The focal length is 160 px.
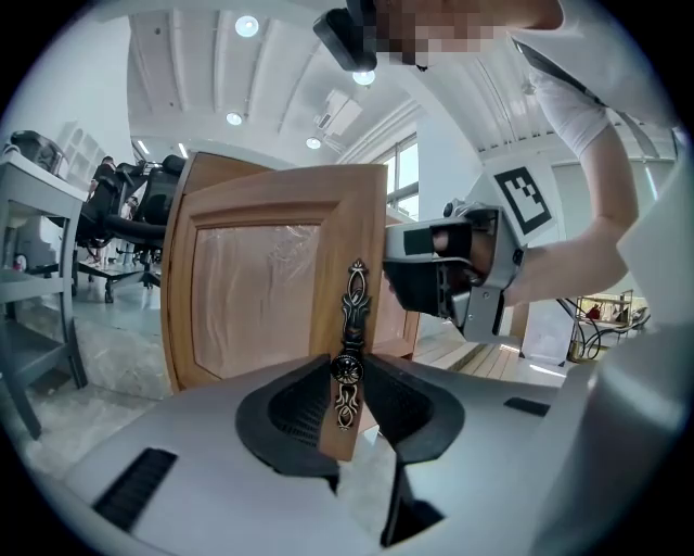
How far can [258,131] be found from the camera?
4.993 m

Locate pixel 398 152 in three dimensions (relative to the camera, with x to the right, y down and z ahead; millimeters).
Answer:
(1624, -3767, 4204)

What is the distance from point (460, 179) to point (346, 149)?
490.5cm

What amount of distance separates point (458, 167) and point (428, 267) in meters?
3.755

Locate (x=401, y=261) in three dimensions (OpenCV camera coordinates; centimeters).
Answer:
(4.8, -1.2, 13.6)

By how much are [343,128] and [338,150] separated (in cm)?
99.0

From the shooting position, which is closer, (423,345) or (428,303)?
(428,303)

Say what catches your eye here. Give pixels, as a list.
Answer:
- cabinet door (255, 293)
- round knob (347, 368)

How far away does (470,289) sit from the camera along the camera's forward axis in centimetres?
12.5

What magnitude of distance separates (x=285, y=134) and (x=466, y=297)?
8.505 meters

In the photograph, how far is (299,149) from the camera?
608.1cm

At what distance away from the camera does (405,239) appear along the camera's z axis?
13.1 cm

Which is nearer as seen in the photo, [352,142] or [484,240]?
[484,240]

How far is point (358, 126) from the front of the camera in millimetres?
4623

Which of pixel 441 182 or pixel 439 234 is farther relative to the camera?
pixel 441 182

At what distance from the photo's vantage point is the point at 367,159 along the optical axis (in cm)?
524.9

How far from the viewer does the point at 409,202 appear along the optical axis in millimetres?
3902

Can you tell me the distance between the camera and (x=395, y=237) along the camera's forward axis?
133 mm
